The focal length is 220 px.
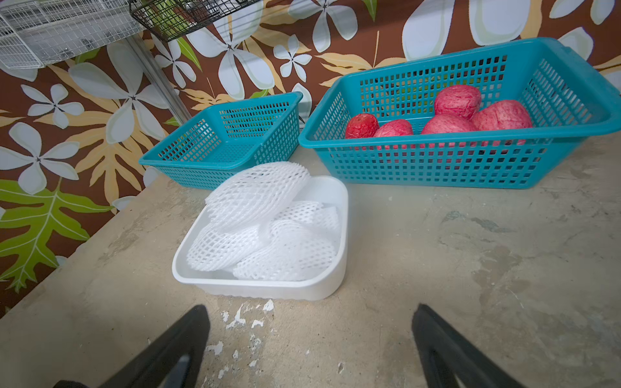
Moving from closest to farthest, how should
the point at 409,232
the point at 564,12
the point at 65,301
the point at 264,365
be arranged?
the point at 264,365
the point at 409,232
the point at 564,12
the point at 65,301

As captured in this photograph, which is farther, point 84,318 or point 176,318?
point 84,318

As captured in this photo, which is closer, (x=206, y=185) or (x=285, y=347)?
(x=285, y=347)

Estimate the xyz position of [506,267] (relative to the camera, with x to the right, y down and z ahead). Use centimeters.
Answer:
(21.5, 7.5, 23.7)

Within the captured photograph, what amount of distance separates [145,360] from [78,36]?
2.153 ft

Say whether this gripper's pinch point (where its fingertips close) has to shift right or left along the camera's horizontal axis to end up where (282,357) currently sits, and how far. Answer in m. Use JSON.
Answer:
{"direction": "left", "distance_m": 0.030}

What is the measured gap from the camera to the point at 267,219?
28.3cm

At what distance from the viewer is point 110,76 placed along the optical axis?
61.5 centimetres

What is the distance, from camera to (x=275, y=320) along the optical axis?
0.27m

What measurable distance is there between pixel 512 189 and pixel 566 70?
15.1 cm

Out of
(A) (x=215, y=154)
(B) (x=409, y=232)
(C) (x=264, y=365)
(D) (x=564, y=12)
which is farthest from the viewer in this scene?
(A) (x=215, y=154)

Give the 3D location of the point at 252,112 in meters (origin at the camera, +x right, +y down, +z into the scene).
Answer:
(-0.153, -0.206, 0.592)

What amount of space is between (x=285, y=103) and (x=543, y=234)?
19.52 inches

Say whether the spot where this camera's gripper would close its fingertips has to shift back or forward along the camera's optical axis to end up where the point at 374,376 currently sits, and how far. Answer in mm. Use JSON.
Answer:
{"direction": "forward", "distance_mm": 113}

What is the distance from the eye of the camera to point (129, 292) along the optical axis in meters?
0.38

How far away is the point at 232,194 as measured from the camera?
0.895 feet

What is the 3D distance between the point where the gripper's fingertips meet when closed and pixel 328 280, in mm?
141

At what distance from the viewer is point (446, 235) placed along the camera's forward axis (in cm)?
28.1

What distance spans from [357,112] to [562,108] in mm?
322

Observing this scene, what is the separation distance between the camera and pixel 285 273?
9.24 inches

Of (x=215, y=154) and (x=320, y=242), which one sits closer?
(x=320, y=242)

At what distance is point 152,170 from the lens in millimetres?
727

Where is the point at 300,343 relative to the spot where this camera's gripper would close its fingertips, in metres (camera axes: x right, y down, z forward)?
(-0.010, 0.108, 0.152)

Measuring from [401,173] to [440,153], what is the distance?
0.202 ft

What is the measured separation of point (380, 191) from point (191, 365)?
334 mm

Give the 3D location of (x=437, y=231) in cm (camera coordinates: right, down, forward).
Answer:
(16.9, 4.7, 28.9)

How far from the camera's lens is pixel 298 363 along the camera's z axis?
0.23m
